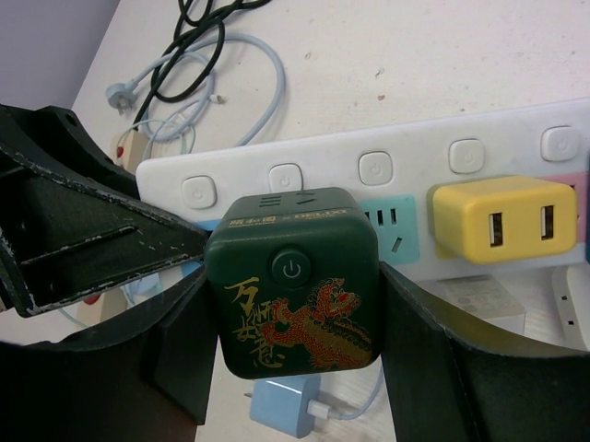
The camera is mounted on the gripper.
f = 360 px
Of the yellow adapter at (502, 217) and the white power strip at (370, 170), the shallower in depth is the yellow adapter.
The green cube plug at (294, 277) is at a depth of 0.113 metres.
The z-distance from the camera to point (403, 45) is 0.323 metres.
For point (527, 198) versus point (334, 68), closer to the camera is point (527, 198).
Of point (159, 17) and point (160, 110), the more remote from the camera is point (159, 17).
